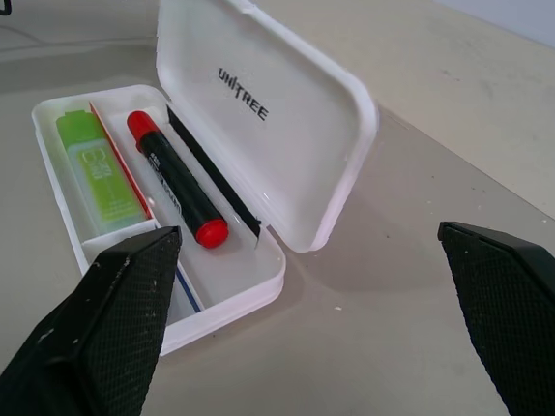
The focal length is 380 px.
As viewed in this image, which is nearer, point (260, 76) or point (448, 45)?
point (260, 76)

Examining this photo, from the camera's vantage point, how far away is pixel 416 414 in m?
0.168

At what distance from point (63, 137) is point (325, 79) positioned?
0.199m

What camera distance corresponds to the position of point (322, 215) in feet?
0.554

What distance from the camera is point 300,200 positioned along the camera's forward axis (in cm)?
18.0

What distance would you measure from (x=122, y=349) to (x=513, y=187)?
32.0 centimetres

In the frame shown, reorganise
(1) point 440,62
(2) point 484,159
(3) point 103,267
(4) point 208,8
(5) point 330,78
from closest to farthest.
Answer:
1. (3) point 103,267
2. (5) point 330,78
3. (4) point 208,8
4. (2) point 484,159
5. (1) point 440,62

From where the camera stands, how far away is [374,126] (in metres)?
0.143

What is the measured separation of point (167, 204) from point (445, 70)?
1.258ft

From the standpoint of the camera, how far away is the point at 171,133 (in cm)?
28.8

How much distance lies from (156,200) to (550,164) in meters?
0.332

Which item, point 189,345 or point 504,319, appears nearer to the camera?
point 504,319

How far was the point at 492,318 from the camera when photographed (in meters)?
0.079

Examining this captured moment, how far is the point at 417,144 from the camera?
34.1cm

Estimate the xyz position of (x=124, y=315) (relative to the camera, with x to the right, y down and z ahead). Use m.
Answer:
(-0.028, 0.020, 0.069)

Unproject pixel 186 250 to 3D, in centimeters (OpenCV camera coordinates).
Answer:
(-5.4, 2.5, 22.5)

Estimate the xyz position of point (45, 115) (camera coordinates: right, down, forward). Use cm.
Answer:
(-16.7, -6.7, 27.2)

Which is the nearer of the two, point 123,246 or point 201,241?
point 123,246

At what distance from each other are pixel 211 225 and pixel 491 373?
0.168 m

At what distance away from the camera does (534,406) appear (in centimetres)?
6.6

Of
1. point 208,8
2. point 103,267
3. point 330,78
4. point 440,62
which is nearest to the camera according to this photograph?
point 103,267

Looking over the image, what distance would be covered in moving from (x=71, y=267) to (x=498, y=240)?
20.4 centimetres

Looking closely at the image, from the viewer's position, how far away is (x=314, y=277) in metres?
0.216
